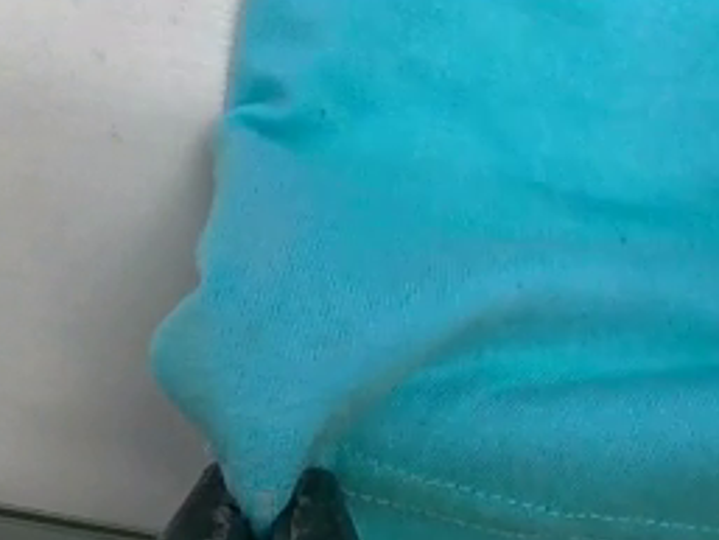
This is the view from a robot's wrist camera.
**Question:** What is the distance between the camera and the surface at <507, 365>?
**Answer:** roughly 0.159 m

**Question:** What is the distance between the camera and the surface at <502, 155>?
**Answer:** roughly 0.166 m

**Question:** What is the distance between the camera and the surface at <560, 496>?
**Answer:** roughly 0.159 m

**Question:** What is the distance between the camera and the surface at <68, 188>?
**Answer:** roughly 0.171 m

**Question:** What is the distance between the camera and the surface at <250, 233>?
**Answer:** roughly 0.155 m

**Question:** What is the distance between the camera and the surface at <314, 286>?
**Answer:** roughly 0.150 m

